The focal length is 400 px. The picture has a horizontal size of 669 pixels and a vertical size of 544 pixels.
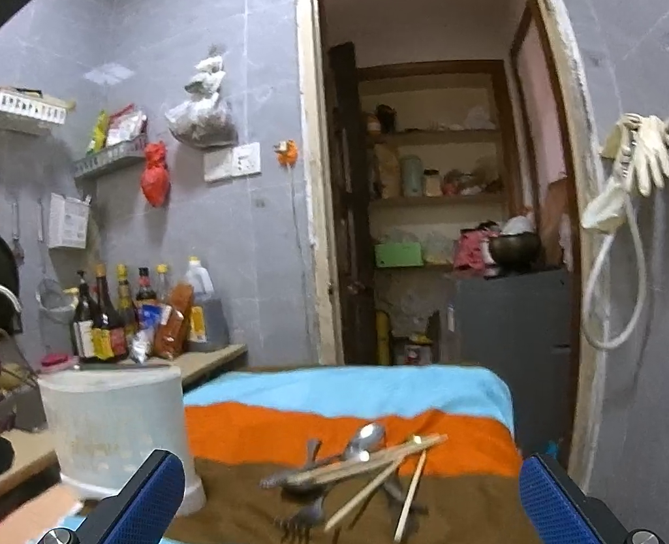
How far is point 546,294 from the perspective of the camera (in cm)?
124.4

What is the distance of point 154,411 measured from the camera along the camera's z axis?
0.308m

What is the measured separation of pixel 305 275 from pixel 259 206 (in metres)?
0.228

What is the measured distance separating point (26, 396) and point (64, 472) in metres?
0.420

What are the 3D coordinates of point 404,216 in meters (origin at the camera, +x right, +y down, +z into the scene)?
(0.402, -0.329, 2.310)

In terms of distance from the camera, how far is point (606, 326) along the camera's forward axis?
85.3cm

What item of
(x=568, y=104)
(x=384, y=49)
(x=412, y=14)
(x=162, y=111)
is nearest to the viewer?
(x=568, y=104)

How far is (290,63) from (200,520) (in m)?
1.098

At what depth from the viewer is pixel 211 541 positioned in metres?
0.253

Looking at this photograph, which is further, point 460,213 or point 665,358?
point 460,213

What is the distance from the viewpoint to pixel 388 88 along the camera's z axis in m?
2.290

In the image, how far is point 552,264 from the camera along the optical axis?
4.483 feet

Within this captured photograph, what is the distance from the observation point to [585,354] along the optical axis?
0.908 metres

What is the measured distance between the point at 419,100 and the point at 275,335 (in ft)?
6.048

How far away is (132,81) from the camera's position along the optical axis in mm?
1149

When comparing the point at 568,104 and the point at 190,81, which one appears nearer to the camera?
the point at 568,104

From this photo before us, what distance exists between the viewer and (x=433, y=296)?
2176 mm

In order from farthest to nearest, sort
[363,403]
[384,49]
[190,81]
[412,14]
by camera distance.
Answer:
1. [384,49]
2. [412,14]
3. [190,81]
4. [363,403]

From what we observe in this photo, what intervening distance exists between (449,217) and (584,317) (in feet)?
5.062

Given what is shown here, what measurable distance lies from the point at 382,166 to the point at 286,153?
1351 millimetres

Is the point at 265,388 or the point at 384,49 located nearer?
the point at 265,388

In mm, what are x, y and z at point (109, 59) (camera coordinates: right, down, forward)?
(-824, -827, 1174)

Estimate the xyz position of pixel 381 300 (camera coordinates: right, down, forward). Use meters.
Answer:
(0.263, 0.160, 2.245)
